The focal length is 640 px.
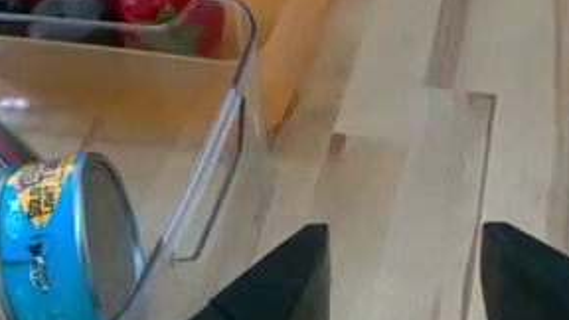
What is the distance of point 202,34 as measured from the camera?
386mm

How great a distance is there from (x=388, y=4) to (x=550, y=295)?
0.372 meters

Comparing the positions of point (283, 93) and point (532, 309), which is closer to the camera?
point (532, 309)

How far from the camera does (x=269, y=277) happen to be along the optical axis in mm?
83

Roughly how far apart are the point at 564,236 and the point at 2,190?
9.73 inches

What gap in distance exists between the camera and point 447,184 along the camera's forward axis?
32.8 cm

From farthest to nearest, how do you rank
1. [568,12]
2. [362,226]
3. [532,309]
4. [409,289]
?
1. [568,12]
2. [362,226]
3. [409,289]
4. [532,309]

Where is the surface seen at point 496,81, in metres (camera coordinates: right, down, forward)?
(0.126, -0.046, 0.367)

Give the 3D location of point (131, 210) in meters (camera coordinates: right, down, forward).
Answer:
(-0.073, 0.024, 0.319)

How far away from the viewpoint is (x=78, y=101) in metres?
0.386

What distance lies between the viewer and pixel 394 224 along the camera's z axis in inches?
12.58

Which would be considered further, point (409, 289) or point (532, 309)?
point (409, 289)

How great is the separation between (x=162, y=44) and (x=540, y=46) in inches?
8.95

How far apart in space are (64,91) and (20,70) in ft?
0.085

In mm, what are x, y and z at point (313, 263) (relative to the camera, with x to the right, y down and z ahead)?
(4, 14, 88)

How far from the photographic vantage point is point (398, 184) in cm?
33.4

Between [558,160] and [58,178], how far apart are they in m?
0.242

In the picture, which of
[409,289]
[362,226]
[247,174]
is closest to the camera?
[409,289]

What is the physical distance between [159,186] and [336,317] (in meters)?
0.125

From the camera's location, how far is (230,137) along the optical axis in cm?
25.7

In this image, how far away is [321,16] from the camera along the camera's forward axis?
41.0 centimetres

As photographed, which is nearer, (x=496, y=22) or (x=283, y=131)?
(x=283, y=131)

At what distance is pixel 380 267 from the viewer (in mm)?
306
